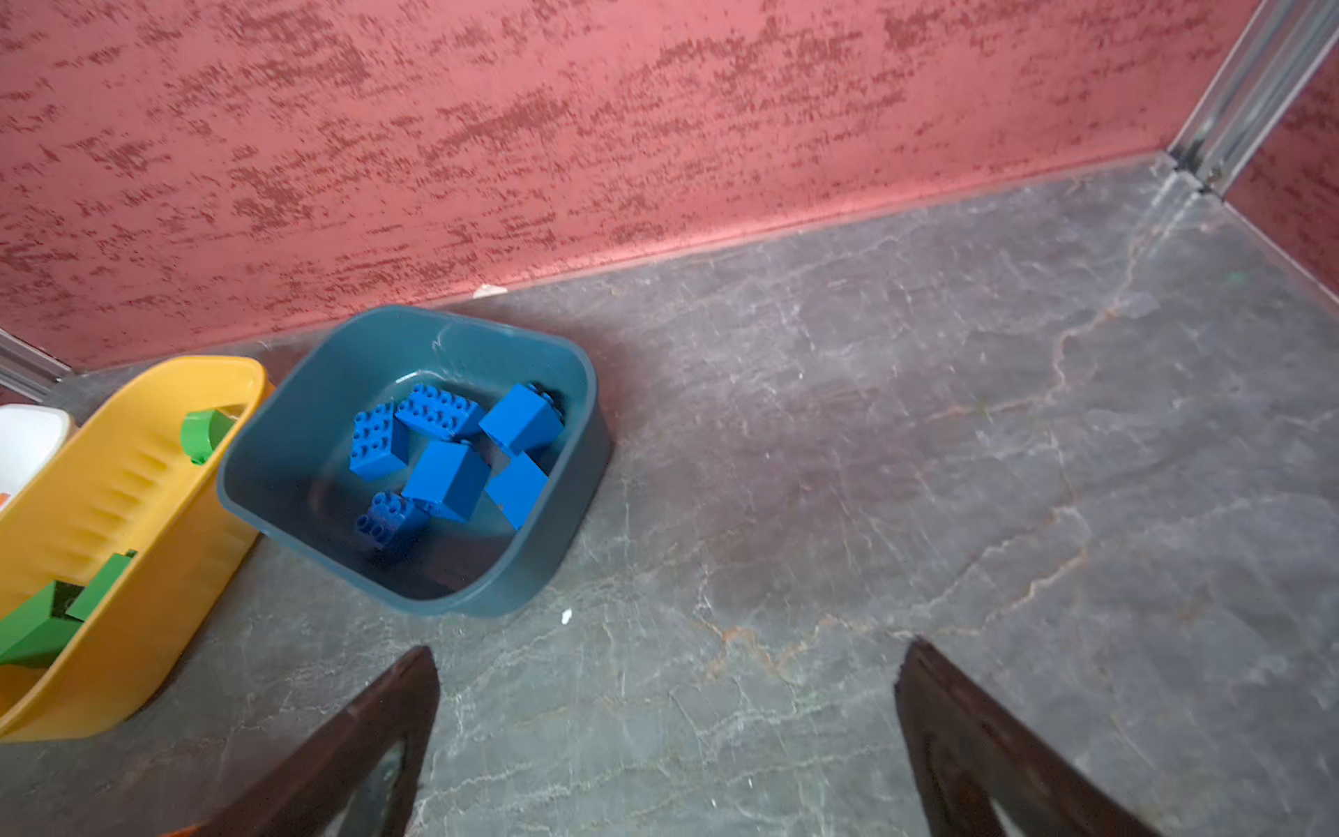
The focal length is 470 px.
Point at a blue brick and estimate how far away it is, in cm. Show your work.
Position in the image: (523, 423)
Edge pixels: (500, 447), (550, 397)
Span in the image = sqrt((550 - 500)^2 + (447 - 397)^2) = 71 px
Real span ≈ 4.4 cm
Depth = focal length * real span / span in the image = 470 * 4.4 / 71 = 29.1 cm
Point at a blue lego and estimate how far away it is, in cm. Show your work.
Position in the image: (379, 455)
Edge pixels: (378, 478), (380, 405)
Span in the image = sqrt((380 - 378)^2 + (478 - 405)^2) = 73 px
Real span ≈ 5.2 cm
Depth = focal length * real span / span in the image = 470 * 5.2 / 73 = 33.5 cm
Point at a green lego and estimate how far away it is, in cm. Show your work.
Position in the image: (206, 425)
Edge pixels: (186, 453), (217, 410)
Span in the image = sqrt((217 - 186)^2 + (453 - 410)^2) = 53 px
Real span ≈ 4.2 cm
Depth = focal length * real span / span in the image = 470 * 4.2 / 53 = 37.2 cm
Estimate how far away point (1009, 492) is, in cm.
25.4
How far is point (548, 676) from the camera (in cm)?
25.6
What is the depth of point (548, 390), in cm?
34.6
